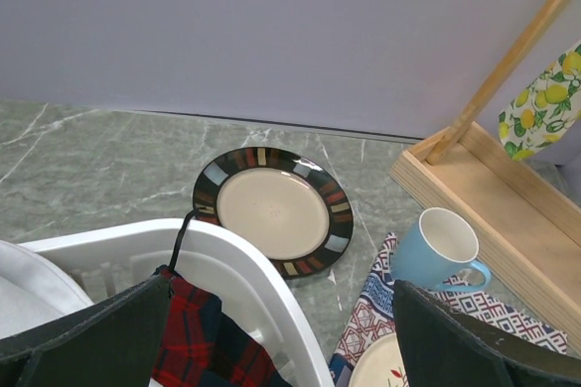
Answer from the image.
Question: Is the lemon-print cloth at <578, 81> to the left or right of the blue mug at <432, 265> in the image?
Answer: right

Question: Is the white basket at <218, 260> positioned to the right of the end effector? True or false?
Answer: false

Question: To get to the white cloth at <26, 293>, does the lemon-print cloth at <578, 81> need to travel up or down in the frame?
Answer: down

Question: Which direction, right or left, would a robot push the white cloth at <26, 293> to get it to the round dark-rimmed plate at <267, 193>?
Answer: right

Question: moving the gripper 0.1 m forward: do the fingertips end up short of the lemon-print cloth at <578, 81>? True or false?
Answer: true

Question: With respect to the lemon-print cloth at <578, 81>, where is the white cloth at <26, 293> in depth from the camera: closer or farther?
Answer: closer

